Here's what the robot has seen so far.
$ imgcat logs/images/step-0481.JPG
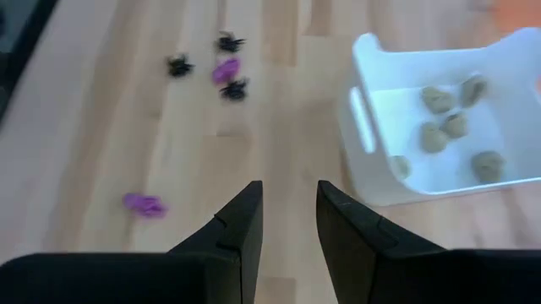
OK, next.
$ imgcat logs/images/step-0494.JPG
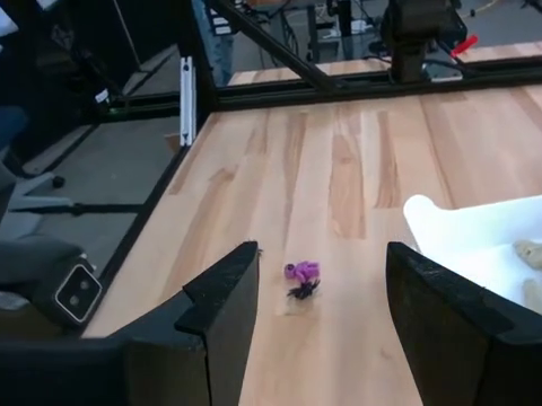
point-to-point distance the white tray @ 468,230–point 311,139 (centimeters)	28.9
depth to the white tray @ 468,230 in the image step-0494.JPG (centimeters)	32.7
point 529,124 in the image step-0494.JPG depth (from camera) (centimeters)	48.5
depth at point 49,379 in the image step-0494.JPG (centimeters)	3.6
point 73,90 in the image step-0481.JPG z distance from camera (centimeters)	26.6
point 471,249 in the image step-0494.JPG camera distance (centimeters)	33.9
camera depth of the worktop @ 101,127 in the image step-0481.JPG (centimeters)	25.5
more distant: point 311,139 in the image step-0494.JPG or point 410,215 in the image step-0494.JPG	point 311,139 in the image step-0494.JPG
